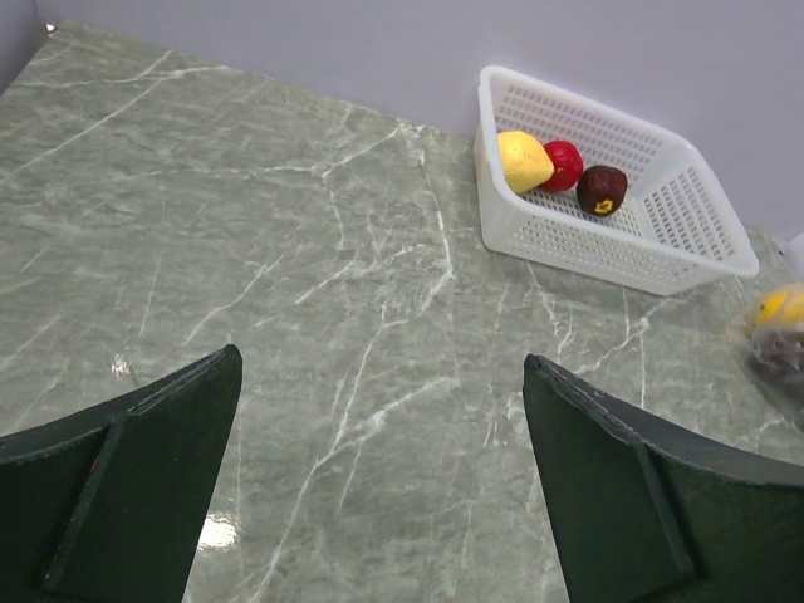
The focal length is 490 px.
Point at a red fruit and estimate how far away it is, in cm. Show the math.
Position in the image: (568, 162)
Edge pixels: (560, 191), (566, 141)
Size in pixels = √((566 − 560)² + (191 − 141)²) = 50 px
Physical size ≈ 6.4 cm
Depth = focal length × physical size / size in pixels = 490 × 6.4 / 50 = 62.7 cm
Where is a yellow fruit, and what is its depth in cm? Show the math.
Position in the image: (529, 168)
Edge pixels: (519, 130), (533, 188)
Size in pixels = √((533 − 519)² + (188 − 130)²) = 60 px
Physical size ≈ 7.2 cm
Depth = focal length × physical size / size in pixels = 490 × 7.2 / 60 = 58.8 cm
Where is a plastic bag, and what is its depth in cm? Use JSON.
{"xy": [766, 338], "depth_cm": 62.4}
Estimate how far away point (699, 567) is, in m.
0.063
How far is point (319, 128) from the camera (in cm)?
60.5
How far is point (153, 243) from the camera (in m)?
0.440
